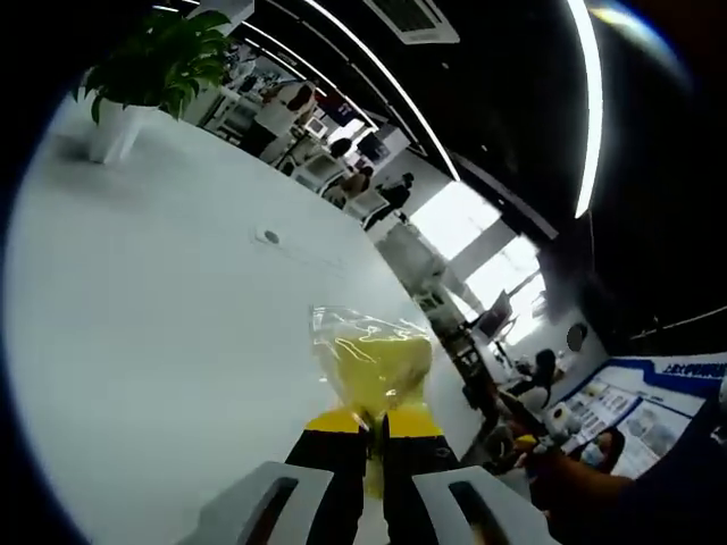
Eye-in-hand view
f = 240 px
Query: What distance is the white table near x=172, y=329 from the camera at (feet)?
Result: 0.6 feet.
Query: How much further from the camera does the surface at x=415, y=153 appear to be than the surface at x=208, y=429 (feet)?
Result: 16.5 feet.
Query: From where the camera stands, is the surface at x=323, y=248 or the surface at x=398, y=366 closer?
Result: The surface at x=398, y=366.
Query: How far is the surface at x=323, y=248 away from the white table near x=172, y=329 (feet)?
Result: 1.7 feet.
